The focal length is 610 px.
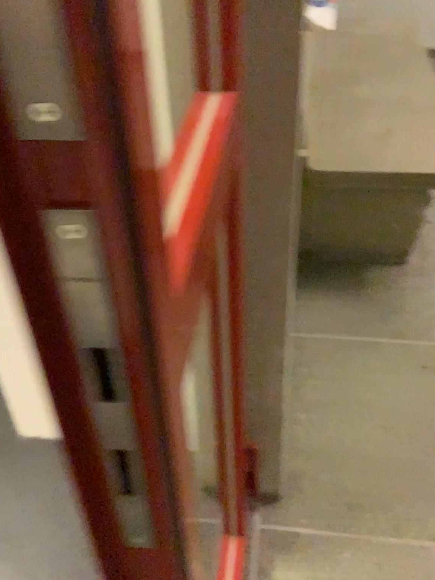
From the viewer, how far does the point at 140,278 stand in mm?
361

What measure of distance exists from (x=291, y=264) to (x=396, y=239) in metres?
0.41

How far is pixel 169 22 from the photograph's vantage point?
83cm

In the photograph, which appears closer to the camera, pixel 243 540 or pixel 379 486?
pixel 243 540

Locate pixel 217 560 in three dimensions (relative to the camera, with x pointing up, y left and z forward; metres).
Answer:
(-0.57, 0.00, 1.30)

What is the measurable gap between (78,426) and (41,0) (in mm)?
273

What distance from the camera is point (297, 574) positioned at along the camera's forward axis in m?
1.38

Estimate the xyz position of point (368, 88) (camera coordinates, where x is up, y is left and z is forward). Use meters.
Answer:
(0.81, -0.61, 2.47)

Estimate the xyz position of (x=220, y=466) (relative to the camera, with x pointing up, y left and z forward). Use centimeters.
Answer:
(-35, -1, 122)

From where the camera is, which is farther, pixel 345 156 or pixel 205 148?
pixel 345 156

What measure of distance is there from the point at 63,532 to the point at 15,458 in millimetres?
287

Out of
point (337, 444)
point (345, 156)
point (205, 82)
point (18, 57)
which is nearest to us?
point (18, 57)

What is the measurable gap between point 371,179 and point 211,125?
4.54ft

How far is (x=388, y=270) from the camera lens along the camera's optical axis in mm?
2264

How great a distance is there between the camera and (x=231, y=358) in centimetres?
111

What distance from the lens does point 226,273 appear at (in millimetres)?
1047

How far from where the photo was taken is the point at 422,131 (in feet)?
6.98

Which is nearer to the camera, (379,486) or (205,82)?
(205,82)

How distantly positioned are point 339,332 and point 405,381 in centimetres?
27

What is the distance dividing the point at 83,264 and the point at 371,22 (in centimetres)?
328

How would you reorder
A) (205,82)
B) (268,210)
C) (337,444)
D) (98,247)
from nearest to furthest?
(98,247) → (205,82) → (268,210) → (337,444)

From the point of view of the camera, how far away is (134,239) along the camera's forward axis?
34 cm

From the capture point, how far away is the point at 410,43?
9.49 ft
